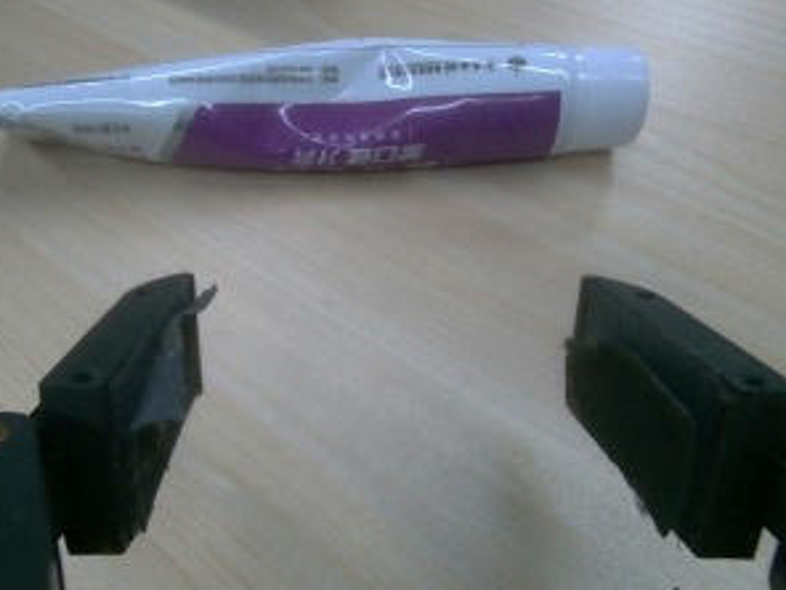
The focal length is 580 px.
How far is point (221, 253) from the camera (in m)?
0.164
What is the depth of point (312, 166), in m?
0.167
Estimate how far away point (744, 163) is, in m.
0.165
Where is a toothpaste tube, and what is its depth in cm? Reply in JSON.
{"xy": [365, 104], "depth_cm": 15.8}
